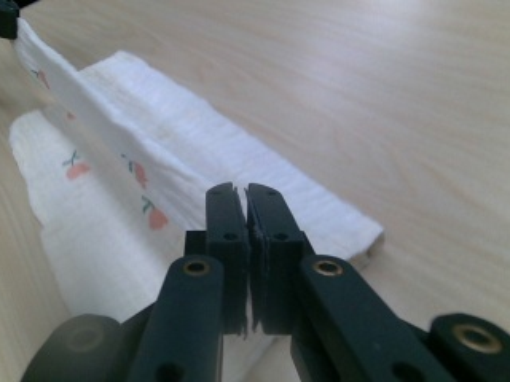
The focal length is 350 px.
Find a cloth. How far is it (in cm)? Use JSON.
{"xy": [99, 183], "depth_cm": 23.7}
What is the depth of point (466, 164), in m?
0.20
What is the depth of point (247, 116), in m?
0.25
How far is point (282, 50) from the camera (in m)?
0.30
